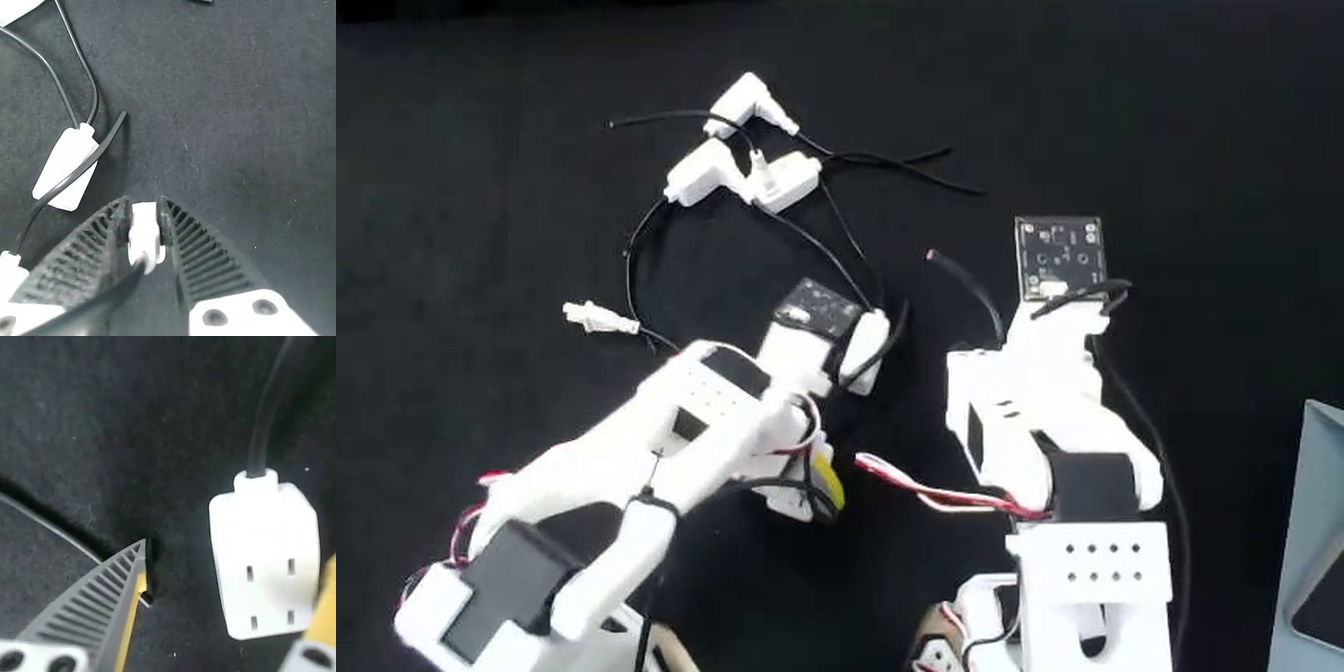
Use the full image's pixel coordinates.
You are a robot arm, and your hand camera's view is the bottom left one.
measured depth of the black bench at (x=54, y=420) (inches):
4.0
pixel (x=34, y=481) camera range (inches):
4.3
the white outlet socket at (x=264, y=559) depth (from camera) (inches):
3.5
farther from camera (pixel (x=8, y=546) vs pixel (x=310, y=521)):
pixel (x=8, y=546)
